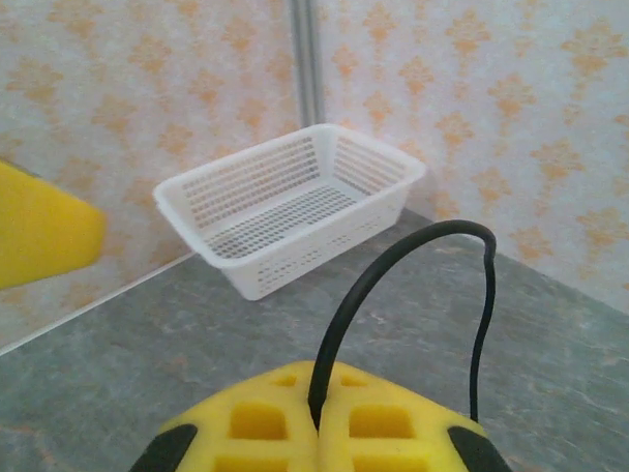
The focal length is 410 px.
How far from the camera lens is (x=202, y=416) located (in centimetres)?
6.7

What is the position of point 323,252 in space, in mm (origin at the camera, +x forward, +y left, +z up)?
(559, -12, -22)

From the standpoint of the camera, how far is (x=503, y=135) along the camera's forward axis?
1.657 ft

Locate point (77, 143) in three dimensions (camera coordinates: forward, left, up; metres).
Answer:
(0.536, 0.315, 0.123)

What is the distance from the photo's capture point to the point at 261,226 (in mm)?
678

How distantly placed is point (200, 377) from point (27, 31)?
437 millimetres

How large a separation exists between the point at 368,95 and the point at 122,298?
0.48 m

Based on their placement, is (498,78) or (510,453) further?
(498,78)

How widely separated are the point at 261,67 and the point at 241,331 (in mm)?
428

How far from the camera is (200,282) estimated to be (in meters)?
0.59

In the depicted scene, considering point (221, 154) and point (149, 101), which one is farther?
point (221, 154)

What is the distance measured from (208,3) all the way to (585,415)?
677mm

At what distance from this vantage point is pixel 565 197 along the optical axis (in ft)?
1.57

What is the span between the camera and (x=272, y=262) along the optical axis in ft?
1.62

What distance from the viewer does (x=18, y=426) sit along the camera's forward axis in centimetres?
43.3

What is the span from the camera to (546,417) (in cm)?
39.0

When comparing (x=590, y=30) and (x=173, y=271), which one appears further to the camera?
(x=173, y=271)

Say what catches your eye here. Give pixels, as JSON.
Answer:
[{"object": "black cable", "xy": [380, 260]}]
